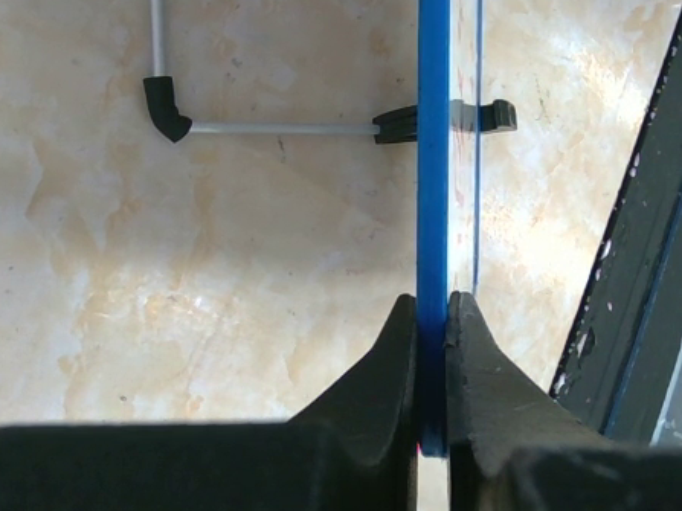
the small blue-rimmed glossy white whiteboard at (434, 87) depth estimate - 12.2 centimetres.
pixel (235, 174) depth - 28.8 centimetres.
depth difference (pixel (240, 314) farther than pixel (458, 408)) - 21.3 centimetres.
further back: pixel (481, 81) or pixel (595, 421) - Pixel (595, 421).
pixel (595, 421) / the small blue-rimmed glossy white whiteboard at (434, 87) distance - 37.6 centimetres.
